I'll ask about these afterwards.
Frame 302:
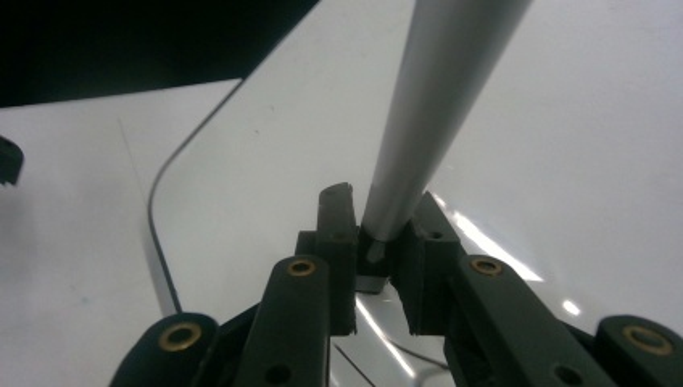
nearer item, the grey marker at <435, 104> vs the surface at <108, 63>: the grey marker at <435, 104>
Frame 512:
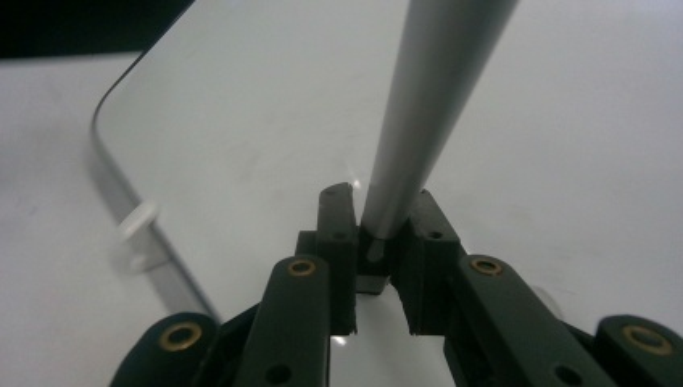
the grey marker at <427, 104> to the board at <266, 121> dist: 12.8 centimeters
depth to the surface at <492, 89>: 13.3 centimeters
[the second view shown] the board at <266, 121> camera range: 16.9 centimeters
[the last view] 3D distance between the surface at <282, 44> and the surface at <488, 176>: 12.9 centimeters
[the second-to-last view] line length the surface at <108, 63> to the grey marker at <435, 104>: 43.2 centimeters
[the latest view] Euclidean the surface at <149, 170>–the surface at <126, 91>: 7.8 centimeters
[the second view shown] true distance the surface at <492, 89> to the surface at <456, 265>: 8.8 centimeters
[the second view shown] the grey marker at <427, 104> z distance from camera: 5.3 centimeters
